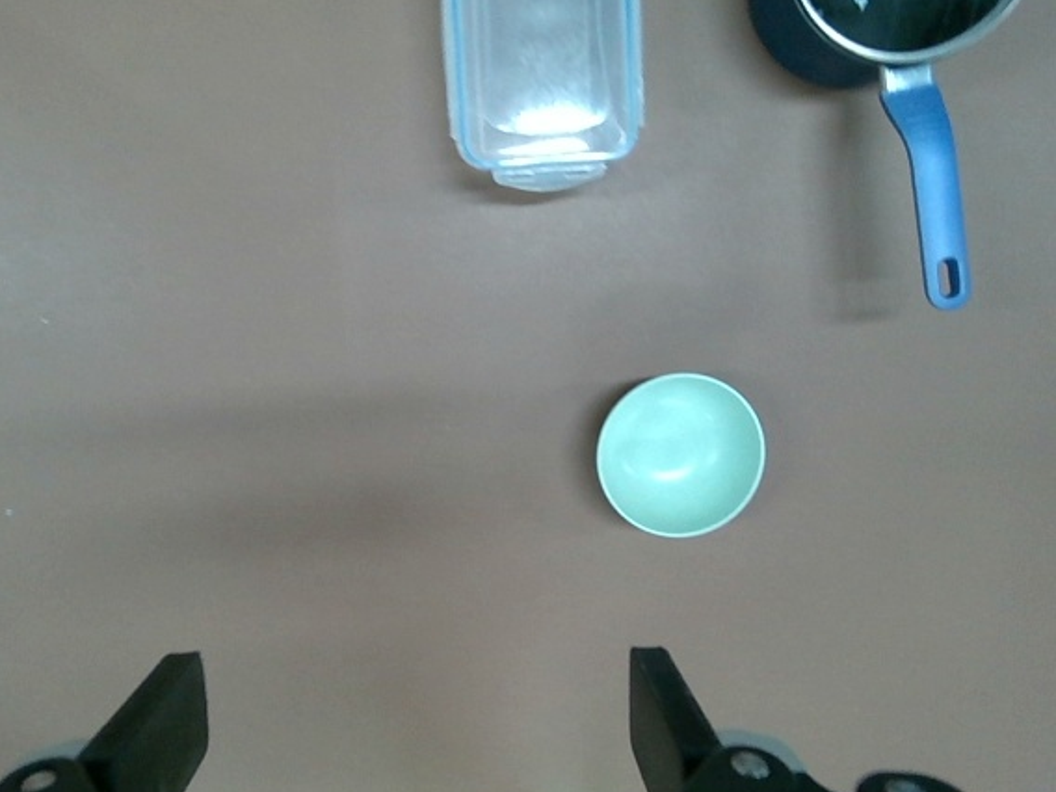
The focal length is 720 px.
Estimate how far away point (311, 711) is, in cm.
67.7
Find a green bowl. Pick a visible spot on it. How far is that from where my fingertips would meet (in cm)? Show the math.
Where the fingertips would meet: at (418, 662), depth ≈ 16.4 cm
Green bowl: at (681, 448), depth ≈ 62.2 cm
Forward = object depth − fingertip depth = 62.2 − 16.4 = 45.8 cm
Right of the fingertips ≈ 19.7 cm
Down from the fingertips ≈ -1.8 cm
Total distance = √(forward² + right² + down²) = √(45.8² + 19.7² + (-1.8)²) = 49.9 cm
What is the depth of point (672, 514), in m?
0.620
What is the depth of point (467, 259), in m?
0.604
